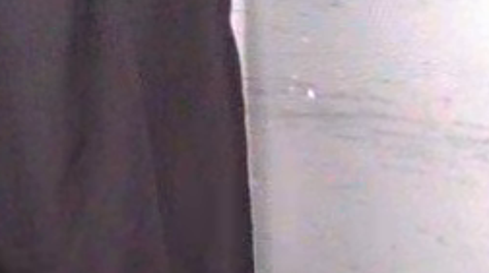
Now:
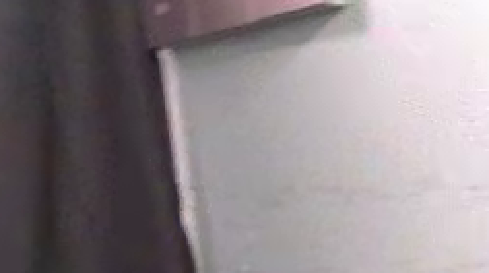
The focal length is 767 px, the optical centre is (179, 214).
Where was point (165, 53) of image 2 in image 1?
out of view
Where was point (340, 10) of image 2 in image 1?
out of view
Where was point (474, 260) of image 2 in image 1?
out of view
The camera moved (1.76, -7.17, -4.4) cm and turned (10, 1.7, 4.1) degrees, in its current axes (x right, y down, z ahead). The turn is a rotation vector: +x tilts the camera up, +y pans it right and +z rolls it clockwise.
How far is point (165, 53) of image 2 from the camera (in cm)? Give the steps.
Match in image 1: out of view, so can't triangulate
Depth ≈ 89.5 cm
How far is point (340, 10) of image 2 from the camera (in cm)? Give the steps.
Match in image 1: out of view, so can't triangulate
Depth ≈ 73.3 cm
